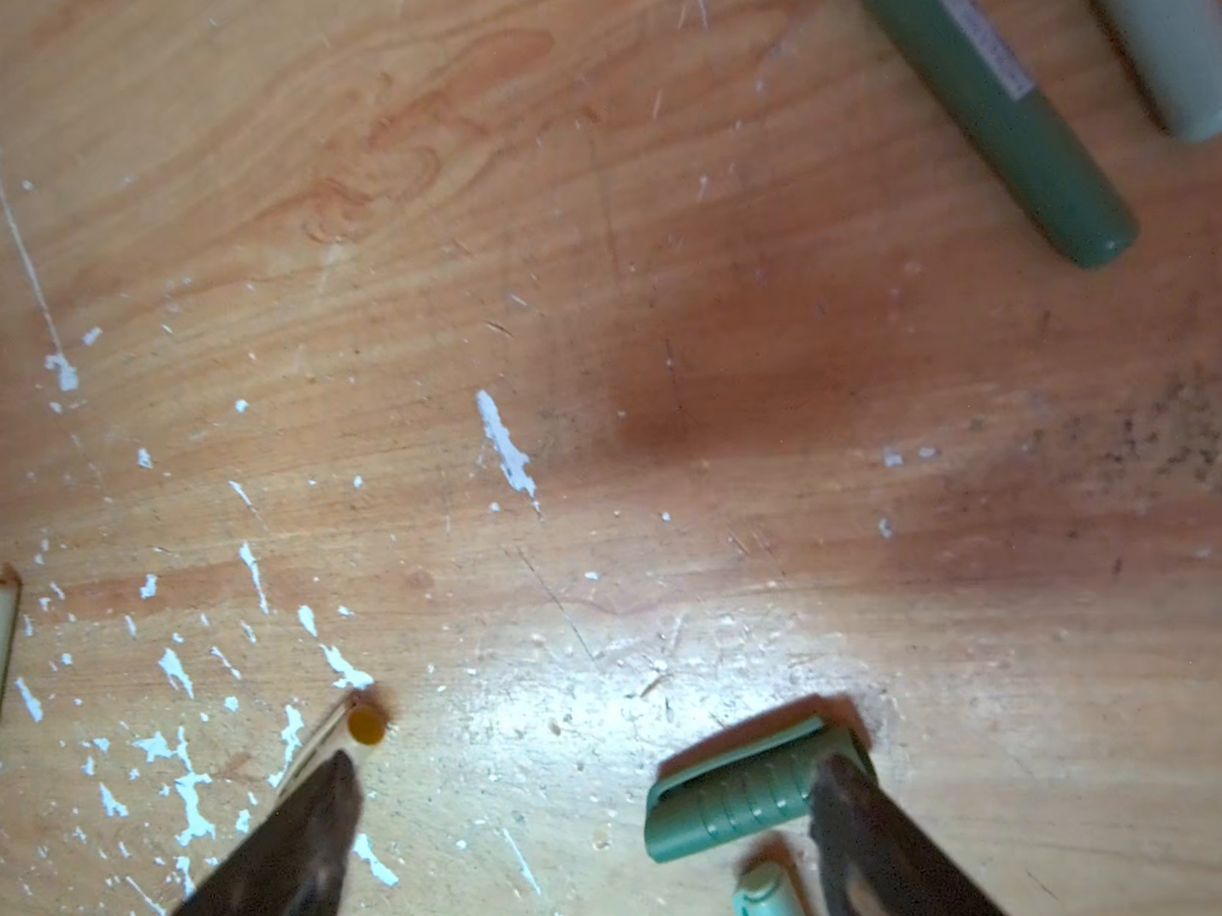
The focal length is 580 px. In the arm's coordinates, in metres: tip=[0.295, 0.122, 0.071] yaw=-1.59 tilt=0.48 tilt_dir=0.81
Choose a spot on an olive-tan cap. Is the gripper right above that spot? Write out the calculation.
Olive-tan cap: at (366, 725)
Where the gripper would land: (659, 638)
Gap right in the picture: about -0.087 m
Gap up in the picture: about -0.037 m
Picture right, in the arm's axes = (cos(yaw), sin(yaw)) = (cos(-1.59), sin(-1.59)) = (-0.019, -1.000)
Picture up, in the arm's axes = (-sin(yaw), cos(yaw)) = (1.000, -0.019)
Move = gap right * picture right + gap up * picture up = -0.087 * (-0.019, -1.000) + (-0.037) * (1.000, -0.019) = (-0.035, 0.088) m
Goal = tip + move = (0.295, 0.122) + (-0.035, 0.088) = (0.260, 0.210) m
Distance to move = sqrt((-0.035)^2 + 0.088^2) = 0.095 m
Lined up (within 0.02 m)? 0.095 >= 0.02, so no
